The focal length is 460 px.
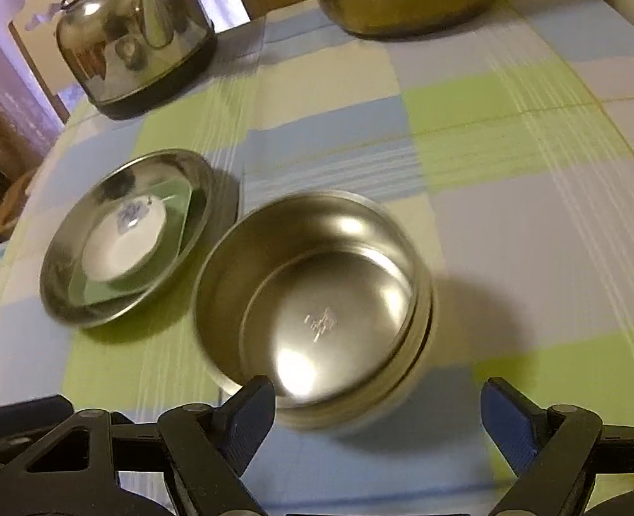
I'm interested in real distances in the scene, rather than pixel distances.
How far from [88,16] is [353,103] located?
1.299 ft

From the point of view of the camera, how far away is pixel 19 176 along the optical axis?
1996 millimetres

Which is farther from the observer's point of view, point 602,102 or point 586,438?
point 602,102

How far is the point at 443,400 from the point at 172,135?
1.506 feet

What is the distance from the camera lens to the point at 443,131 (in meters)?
0.389

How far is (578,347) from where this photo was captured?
24.1cm

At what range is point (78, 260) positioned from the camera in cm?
44.7

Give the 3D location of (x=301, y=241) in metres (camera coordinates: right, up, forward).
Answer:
(-0.008, 0.009, 0.258)

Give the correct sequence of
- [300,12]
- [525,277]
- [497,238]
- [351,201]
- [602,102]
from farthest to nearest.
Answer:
[300,12] > [602,102] > [497,238] > [525,277] > [351,201]

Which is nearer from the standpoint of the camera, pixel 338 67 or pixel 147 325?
pixel 147 325

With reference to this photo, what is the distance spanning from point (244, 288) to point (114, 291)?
0.221m

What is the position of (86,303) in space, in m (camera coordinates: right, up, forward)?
(-0.224, -0.041, 0.416)

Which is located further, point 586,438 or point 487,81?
point 487,81

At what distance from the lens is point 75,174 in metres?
0.601

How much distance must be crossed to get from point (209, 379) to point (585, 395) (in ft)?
0.814

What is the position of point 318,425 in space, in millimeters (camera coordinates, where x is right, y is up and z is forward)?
(0, -75, 203)

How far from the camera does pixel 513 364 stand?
25.1cm

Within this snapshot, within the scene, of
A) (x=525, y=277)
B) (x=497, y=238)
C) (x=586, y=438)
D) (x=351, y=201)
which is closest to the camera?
(x=586, y=438)

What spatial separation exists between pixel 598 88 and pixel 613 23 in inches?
5.58

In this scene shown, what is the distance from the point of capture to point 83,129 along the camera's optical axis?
686 millimetres

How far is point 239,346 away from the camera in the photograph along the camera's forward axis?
0.785ft

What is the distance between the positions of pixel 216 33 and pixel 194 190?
0.433 metres

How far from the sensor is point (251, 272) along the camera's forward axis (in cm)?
25.3
